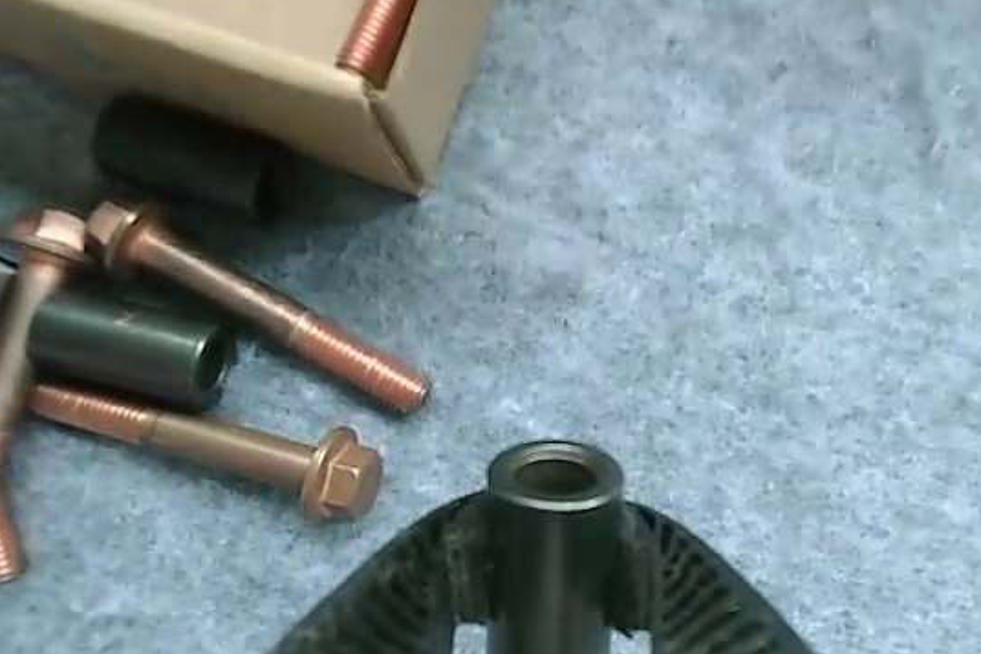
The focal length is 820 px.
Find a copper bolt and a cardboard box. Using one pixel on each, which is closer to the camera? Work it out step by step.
Copper bolt: pixel (132, 239), depth ≈ 16.7 cm
Cardboard box: pixel (119, 28), depth ≈ 13.1 cm
Depths: 13.1 < 16.7
Answer: cardboard box
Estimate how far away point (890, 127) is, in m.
0.185
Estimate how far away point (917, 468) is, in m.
0.178
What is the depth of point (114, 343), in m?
0.162
